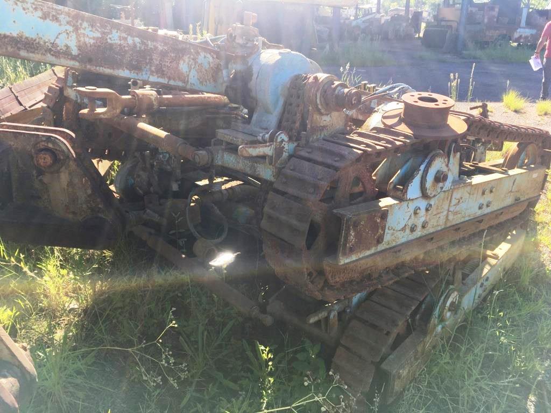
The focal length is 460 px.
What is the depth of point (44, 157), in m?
2.627
